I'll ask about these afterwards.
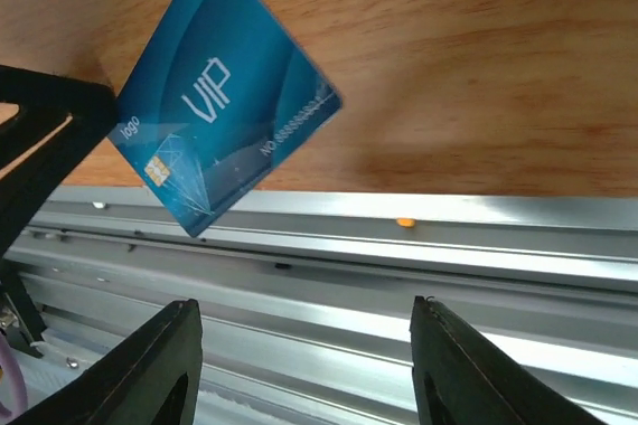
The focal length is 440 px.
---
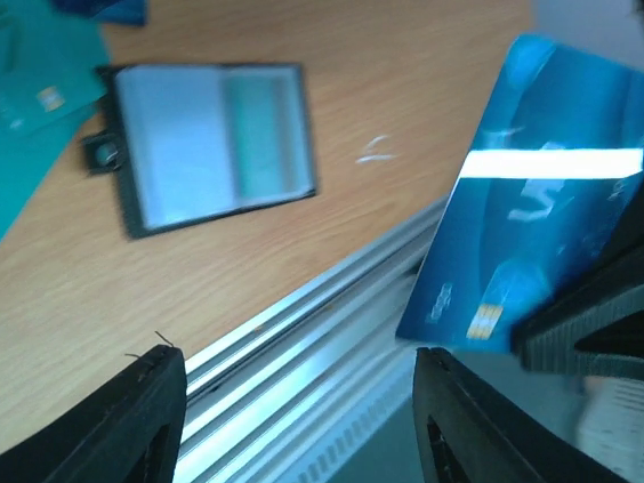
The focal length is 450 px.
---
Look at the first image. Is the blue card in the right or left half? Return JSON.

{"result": "left"}

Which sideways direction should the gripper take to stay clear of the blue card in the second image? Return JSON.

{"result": "left"}

